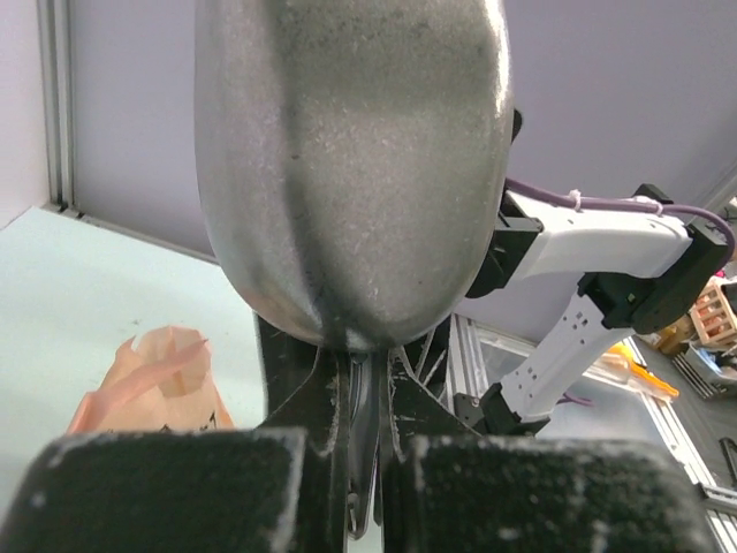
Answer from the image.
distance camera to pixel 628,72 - 62.5cm
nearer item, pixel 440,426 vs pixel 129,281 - pixel 440,426
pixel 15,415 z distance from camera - 49.8cm
